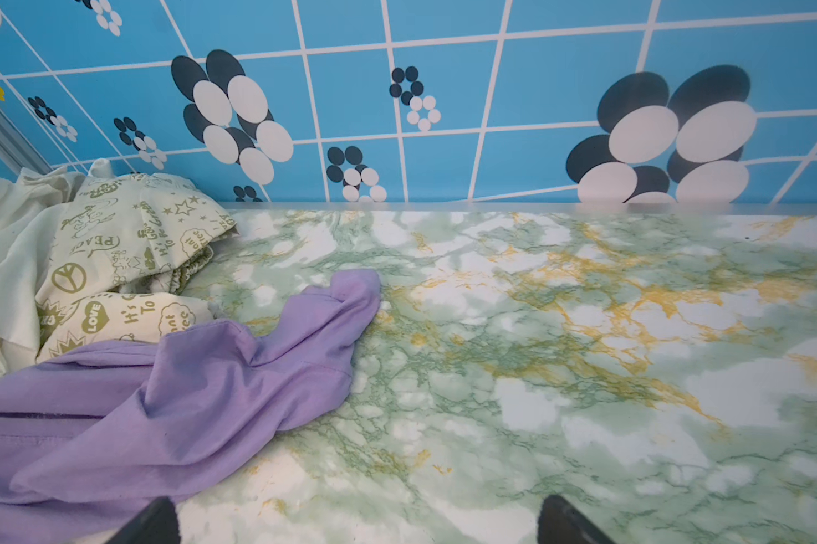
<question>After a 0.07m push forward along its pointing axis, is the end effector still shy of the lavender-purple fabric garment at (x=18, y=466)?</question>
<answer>yes</answer>
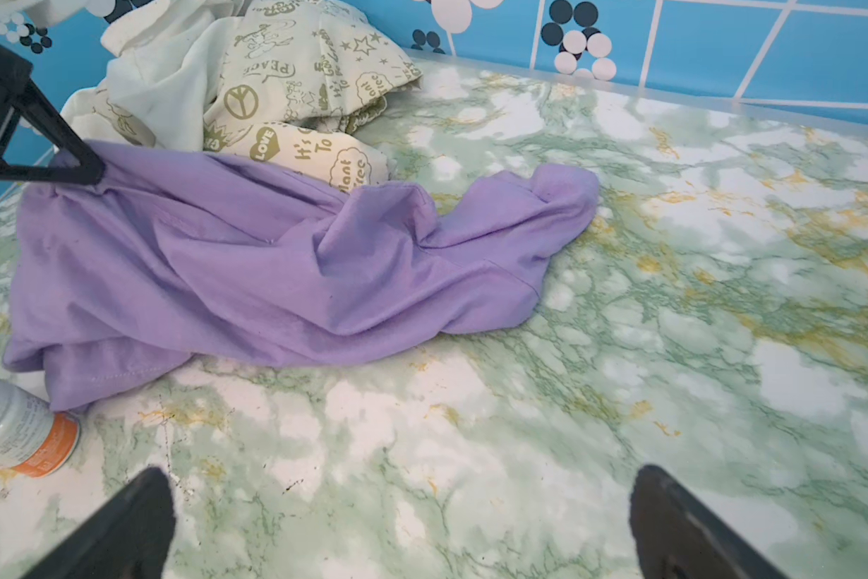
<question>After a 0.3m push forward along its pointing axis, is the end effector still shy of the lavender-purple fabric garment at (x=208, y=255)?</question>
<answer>no</answer>
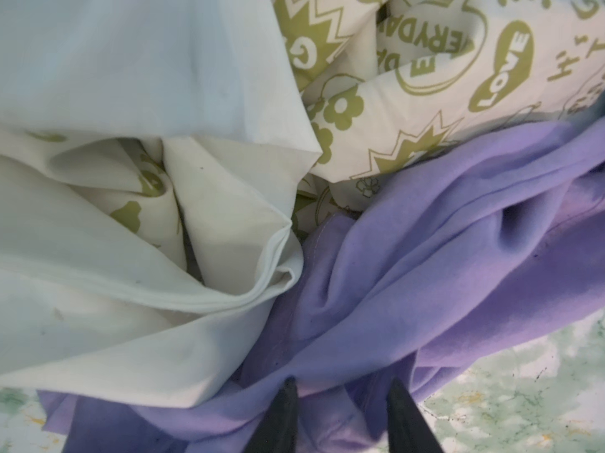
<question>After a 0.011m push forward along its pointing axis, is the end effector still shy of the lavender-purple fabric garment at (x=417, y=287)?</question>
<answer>yes</answer>
